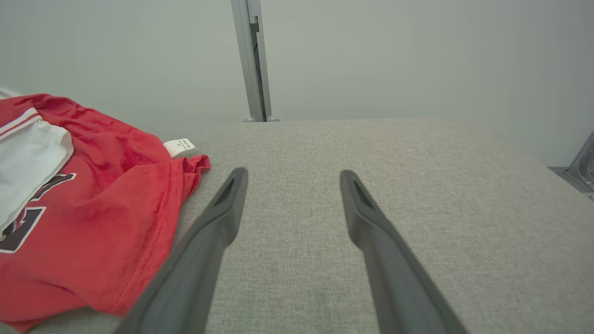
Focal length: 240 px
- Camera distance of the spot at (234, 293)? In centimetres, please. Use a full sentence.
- From the viewpoint of this photo, the spot at (234, 293) is 15.9 cm away.
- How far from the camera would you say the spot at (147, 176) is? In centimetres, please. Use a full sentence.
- Along the camera's viewing axis, the spot at (147, 176) is 21.1 cm out.
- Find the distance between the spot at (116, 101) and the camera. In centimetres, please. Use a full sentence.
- The spot at (116, 101) has a depth from the camera of 66.9 cm.
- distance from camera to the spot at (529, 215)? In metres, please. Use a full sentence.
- From the viewpoint of this photo, the spot at (529, 215) is 0.204 m away.
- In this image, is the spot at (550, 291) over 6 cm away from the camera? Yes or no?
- Yes.
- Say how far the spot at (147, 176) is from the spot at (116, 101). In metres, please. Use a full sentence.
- Taking depth into account, the spot at (147, 176) and the spot at (116, 101) are 0.638 m apart.
